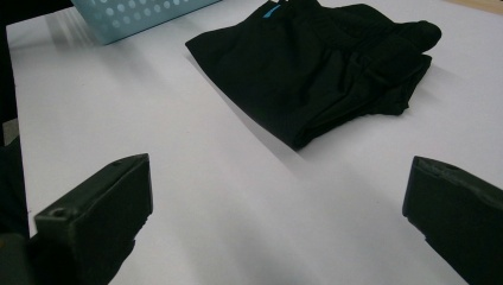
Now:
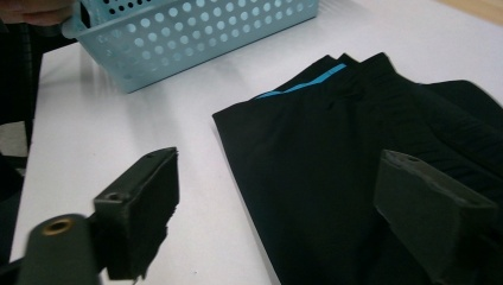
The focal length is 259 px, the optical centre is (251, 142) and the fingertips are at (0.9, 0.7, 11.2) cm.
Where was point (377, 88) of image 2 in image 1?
[304, 9]
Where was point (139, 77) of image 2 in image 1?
[114, 30]
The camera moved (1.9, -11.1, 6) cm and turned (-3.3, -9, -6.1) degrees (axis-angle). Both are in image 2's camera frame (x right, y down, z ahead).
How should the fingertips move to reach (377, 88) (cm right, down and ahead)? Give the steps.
In image 1: (304, 9)
Lens distortion: small
With the camera's turn undone = (304, 9) rotated by (3.3, 9, 6.1) degrees = (367, -9)
Shift in y = -9 − 88 = -97 px
Pixels from centre = -9 − 142 = -151 px
Depth = (focal length × move down − pixels from centre × move ahead) / shift = (259 × (-11.1) − (-151) × 6) / (-97) = (-2874.9 − (-906)) / (-97) = -1968.9 / (-97) = 20.3 cm
Right of the camera ≈ 10.0 cm
Down from the camera ≈ -4.2 cm
Offset = (right, down, depth) − fingertips = (10.0, -4.2, 20.3) − (0.9, 0.7, 11.2) = (9.1, -4.9, 9.1) cm
Would closing now pinch that exact spot? no
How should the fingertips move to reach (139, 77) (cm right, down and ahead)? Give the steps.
In image 1: (114, 30)
Lens distortion: small
With the camera's turn undone = (114, 30) rotated by (3.3, 9, 6.1) degrees = (172, 8)
Shift in y = 8 − 77 = -69 px
Pixels from centre = 8 − 142 = -134 px
Depth = (focal length × move down − pixels from centre × move ahead) / shift = (259 × (-11.1) − (-134) × 6) / (-69) = (-2874.9 − (-804)) / (-69) = -2070.9 / (-69) = 30.0 cm
Right of the camera = (x − centre x) × depth / focal length = (139 − 251) × 30.0 / 259 = -13.0 cm
Down from the camera = (y − centre y) × depth / focal length = (77 − 142) × 30.0 / 259 = -7.5 cm
Offset = (right, down, depth) − fingertips = (-13.0, -7.5, 30.0) − (0.9, 0.7, 11.2) = (-13.9, -8.2, 18.8) cm
Would closing now pinch that exact spot? no
